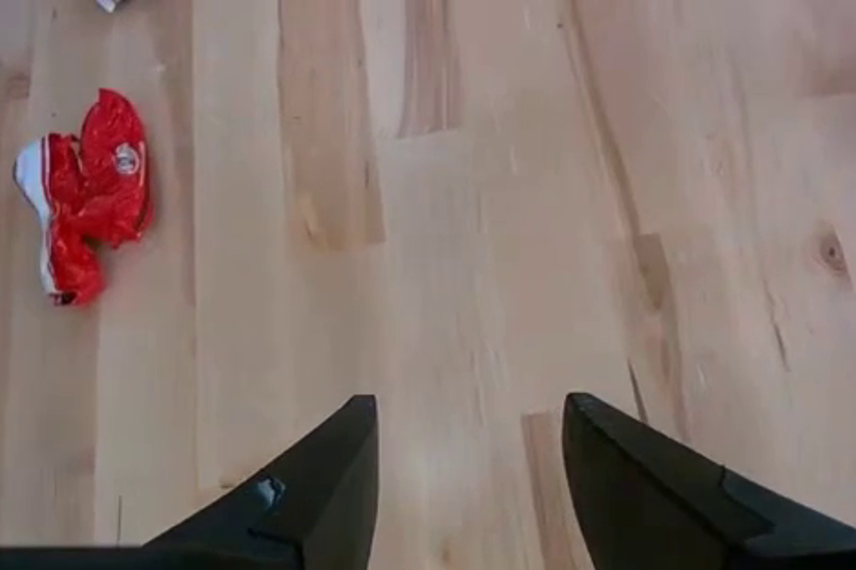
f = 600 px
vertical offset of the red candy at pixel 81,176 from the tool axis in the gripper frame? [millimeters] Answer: For the arm to point straight at the red candy at pixel 81,176, its up/down shift in gripper coordinates is 25 millimeters up.
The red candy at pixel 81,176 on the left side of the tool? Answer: yes
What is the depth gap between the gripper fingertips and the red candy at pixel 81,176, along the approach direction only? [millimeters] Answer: Depth-wise, along the approach, the red candy at pixel 81,176 lies in front of the fingers by 174 millimeters.
